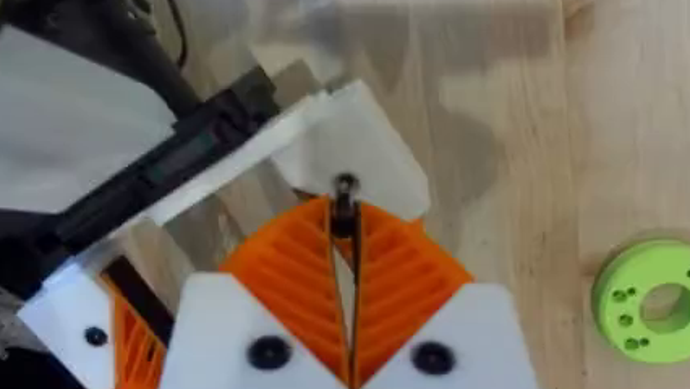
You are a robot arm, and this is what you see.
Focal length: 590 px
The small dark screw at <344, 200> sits 0.188 meters from the camera.
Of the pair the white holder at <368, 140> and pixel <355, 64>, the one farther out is pixel <355, 64>.
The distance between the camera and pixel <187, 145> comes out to 0.203 meters.
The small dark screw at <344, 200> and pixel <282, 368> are 0.069 meters apart.
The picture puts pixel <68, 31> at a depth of 0.207 meters.
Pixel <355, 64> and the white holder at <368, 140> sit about 0.185 meters from each other.
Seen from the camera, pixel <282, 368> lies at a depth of 0.132 meters.
